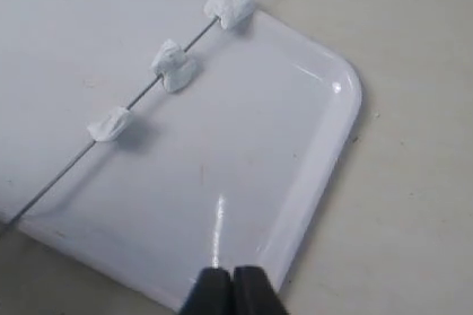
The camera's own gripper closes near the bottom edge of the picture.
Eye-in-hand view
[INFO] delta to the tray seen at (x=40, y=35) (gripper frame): 119mm to the left, then 23mm up, then 257mm forward
